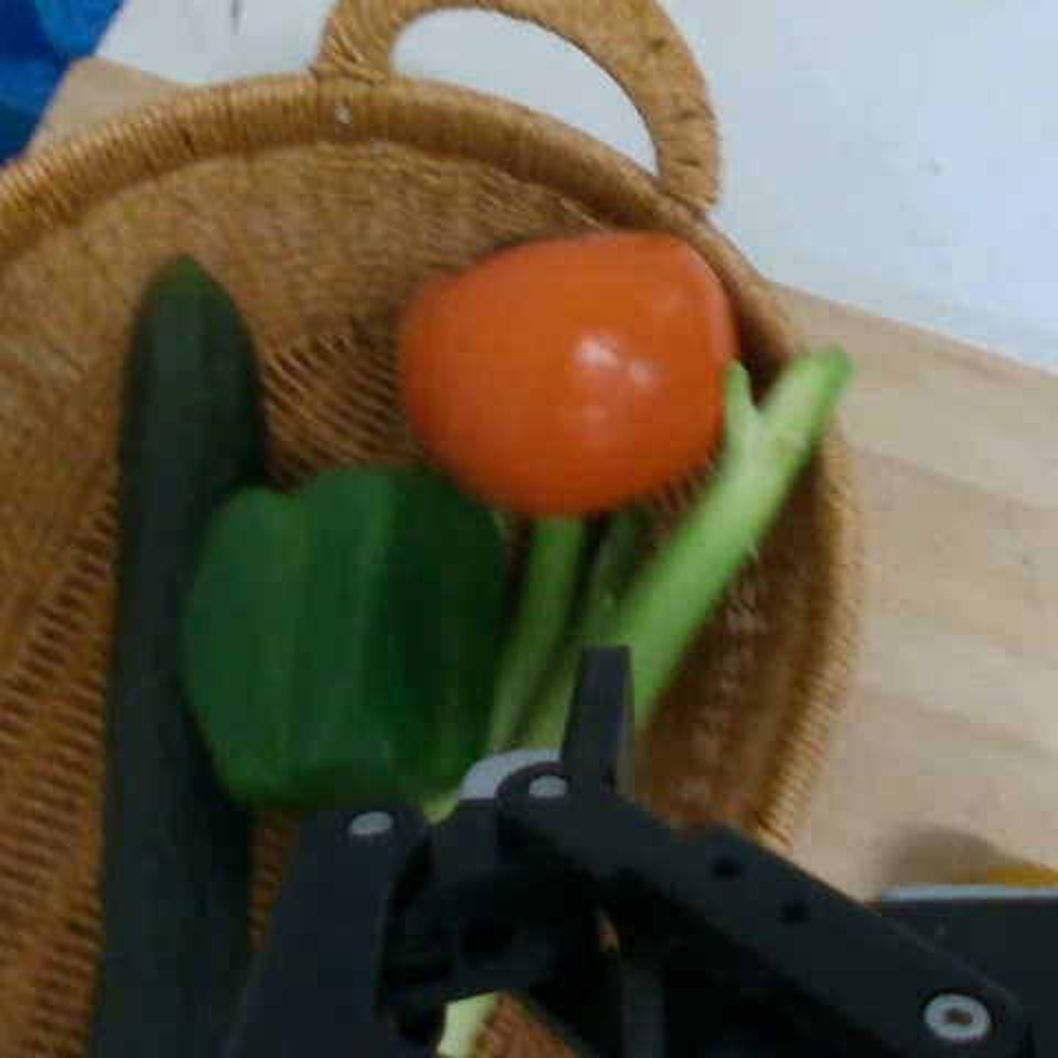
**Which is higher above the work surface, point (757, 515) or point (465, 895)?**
point (465, 895)

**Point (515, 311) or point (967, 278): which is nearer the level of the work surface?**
point (967, 278)

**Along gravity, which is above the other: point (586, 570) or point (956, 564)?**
point (586, 570)

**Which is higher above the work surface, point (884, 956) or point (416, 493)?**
point (884, 956)

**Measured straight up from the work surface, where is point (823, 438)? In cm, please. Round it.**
9

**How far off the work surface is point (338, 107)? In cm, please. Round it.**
8

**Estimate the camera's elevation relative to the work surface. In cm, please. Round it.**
40

